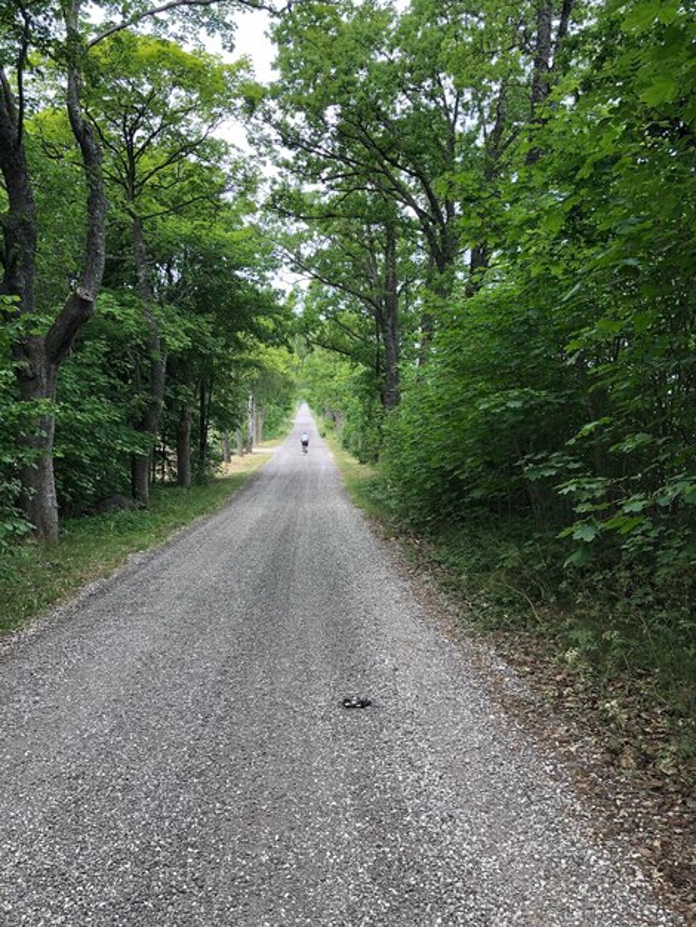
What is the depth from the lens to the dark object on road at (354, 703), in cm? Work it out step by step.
Edges: (341, 702), (372, 702)
Physical span across the line of sight ≈ 22.6 cm
Span in pixels = 372 − 341 = 31 px
Focal length ≈ 530 px
Distance = focal length × physical span ÷ span in pixels = 530 × 22.6 ÷ 31 = 386.4 cm
